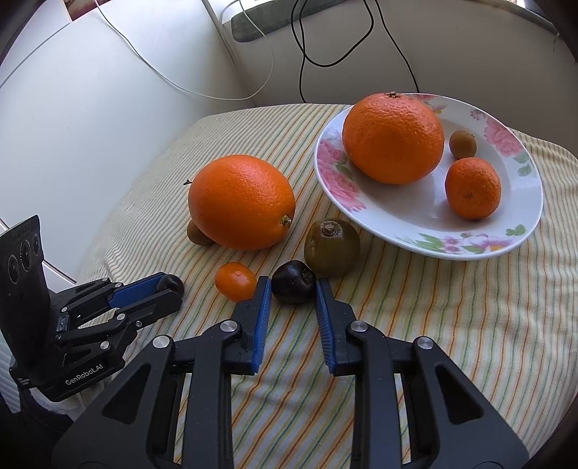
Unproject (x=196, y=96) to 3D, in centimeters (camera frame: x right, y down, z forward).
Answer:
(-20.9, -29.5, 40.1)

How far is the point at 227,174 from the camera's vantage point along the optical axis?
0.417 feet

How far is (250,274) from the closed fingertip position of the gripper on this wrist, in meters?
0.027

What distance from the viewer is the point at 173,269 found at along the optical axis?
0.175 meters

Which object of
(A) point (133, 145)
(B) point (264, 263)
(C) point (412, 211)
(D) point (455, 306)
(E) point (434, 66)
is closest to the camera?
(D) point (455, 306)

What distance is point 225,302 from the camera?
0.140 meters

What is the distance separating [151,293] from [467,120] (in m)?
0.314

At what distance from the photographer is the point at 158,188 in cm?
28.6

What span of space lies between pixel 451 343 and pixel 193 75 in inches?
22.77

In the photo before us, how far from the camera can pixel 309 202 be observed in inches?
6.74

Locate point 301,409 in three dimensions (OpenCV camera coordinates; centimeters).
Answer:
(0.6, 9.3, 8.6)

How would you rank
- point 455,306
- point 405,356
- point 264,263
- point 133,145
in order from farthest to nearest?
point 133,145, point 264,263, point 455,306, point 405,356

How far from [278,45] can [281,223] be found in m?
0.451

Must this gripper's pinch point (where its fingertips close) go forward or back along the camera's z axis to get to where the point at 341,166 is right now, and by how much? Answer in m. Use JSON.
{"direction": "forward", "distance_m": 0.021}

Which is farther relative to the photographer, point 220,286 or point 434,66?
point 434,66

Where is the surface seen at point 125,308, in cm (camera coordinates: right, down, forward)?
(-11.4, 5.6, 11.5)

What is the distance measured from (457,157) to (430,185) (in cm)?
4.4

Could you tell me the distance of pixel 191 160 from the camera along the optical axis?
0.295 m

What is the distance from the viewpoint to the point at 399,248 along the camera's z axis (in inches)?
4.93

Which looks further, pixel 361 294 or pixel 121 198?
pixel 121 198

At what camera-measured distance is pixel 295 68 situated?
0.396m

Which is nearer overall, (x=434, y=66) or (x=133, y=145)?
(x=434, y=66)

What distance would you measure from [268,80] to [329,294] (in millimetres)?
530

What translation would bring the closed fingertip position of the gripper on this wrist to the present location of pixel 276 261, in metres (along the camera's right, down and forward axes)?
(-0.010, -0.014, 0.020)

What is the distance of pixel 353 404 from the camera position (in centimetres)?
8.0

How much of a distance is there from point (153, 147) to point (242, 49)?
314 millimetres

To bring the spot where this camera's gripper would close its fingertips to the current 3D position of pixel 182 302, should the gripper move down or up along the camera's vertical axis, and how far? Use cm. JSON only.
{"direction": "down", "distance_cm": 2.1}
